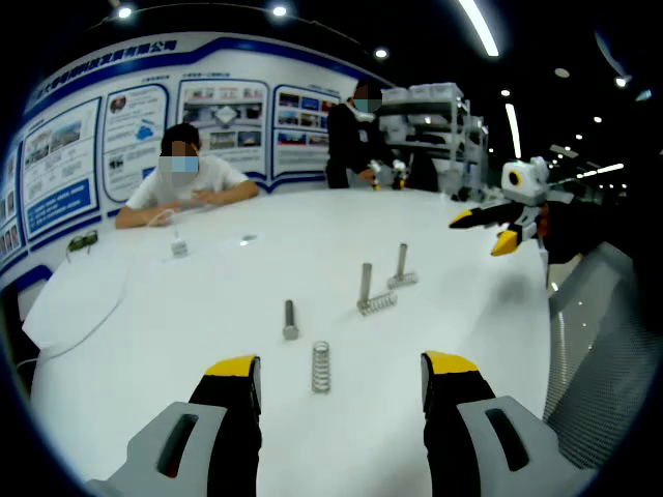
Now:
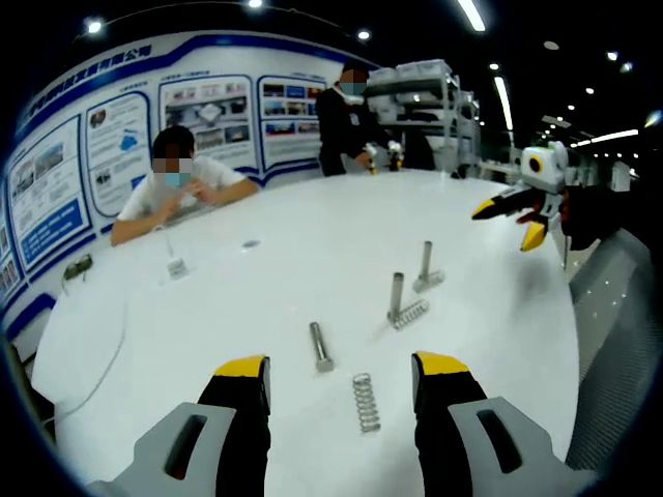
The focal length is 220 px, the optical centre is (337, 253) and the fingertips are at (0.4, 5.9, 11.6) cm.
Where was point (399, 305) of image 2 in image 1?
[367, 294]
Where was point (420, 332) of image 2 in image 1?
[386, 320]
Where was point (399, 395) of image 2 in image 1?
[354, 367]
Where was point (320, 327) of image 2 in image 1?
[294, 305]
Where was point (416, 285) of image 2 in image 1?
[391, 282]
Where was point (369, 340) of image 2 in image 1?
[337, 320]
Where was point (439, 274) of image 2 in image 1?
[413, 276]
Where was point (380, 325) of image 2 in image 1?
[350, 310]
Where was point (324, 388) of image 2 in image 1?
[288, 354]
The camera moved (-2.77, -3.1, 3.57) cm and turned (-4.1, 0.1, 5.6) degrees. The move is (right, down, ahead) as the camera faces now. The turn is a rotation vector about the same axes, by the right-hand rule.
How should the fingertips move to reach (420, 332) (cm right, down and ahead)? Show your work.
In image 1: (386, 320)
Lens distortion: too large to triangulate
Estimated depth ~ 21.4 cm
Right of the camera ~ 8.9 cm
Down from the camera ~ 8.5 cm
From the fingertips = (right, down, depth) - fingertips = (8.9, 8.5, 21.4) - (0.4, 5.9, 11.6) = (8.5, 2.6, 9.8) cm
Between the fingers? no
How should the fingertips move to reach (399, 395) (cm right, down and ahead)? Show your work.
In image 1: (354, 367)
Lens distortion: too large to triangulate
Estimated depth ~ 15.3 cm
Right of the camera ~ 5.3 cm
Down from the camera ~ 12.0 cm
From the fingertips = (right, down, depth) - fingertips = (5.3, 12.0, 15.3) - (0.4, 5.9, 11.6) = (4.9, 6.1, 3.7) cm
Between the fingers? no
